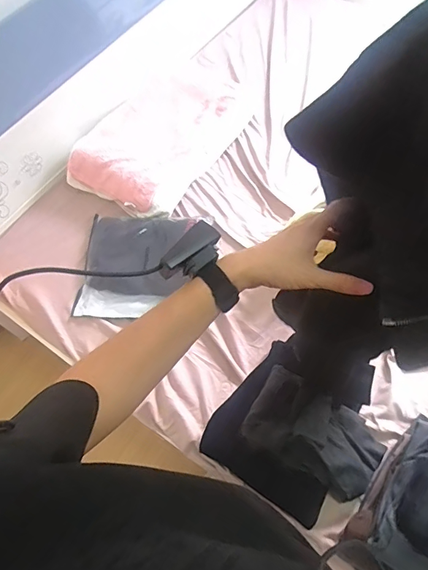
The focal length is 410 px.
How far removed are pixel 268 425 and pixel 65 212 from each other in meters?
0.960

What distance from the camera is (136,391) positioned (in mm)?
416

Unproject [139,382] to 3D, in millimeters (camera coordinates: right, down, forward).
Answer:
(-74, 97, 413)

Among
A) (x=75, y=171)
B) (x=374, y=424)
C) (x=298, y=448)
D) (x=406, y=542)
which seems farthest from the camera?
(x=75, y=171)

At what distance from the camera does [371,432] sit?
97.9cm

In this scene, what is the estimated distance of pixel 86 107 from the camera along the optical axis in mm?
1333

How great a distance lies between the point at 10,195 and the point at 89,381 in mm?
1099

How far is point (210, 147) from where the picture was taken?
1420 mm

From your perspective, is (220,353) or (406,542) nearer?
(406,542)

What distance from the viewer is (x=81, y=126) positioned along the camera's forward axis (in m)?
1.354

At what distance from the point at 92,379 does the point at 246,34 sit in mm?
1726

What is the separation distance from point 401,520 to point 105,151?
1214mm

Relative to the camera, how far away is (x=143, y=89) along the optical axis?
4.636 feet

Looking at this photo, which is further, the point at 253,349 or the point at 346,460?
the point at 253,349

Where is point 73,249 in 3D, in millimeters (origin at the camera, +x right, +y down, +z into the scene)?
(-449, -114, 1322)

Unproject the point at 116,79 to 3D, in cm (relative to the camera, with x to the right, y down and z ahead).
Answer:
(-31.8, -67.2, 135.8)

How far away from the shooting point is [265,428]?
916 millimetres

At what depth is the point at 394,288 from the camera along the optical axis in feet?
1.205

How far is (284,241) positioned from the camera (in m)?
0.447

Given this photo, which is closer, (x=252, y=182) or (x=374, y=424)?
(x=374, y=424)

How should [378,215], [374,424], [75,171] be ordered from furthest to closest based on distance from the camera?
[75,171] > [374,424] > [378,215]

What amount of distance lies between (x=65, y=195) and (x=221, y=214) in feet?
1.753

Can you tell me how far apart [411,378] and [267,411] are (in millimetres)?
401
